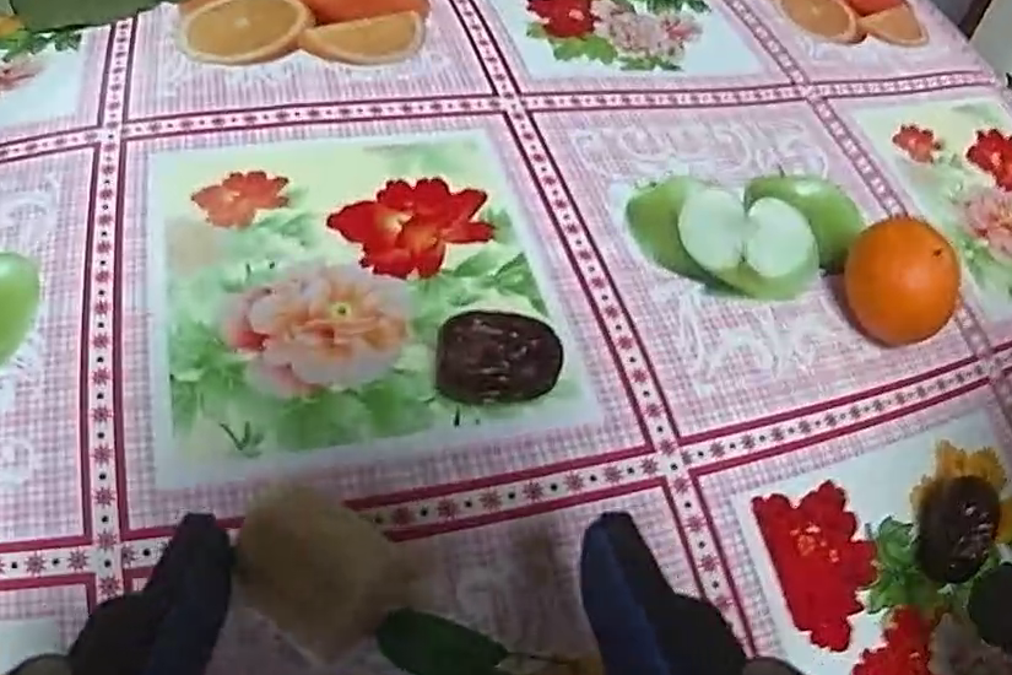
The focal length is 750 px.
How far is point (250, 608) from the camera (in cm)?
13.3
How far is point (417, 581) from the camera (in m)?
0.141
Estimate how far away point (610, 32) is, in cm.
25.6
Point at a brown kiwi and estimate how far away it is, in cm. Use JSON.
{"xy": [318, 576], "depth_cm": 12.2}
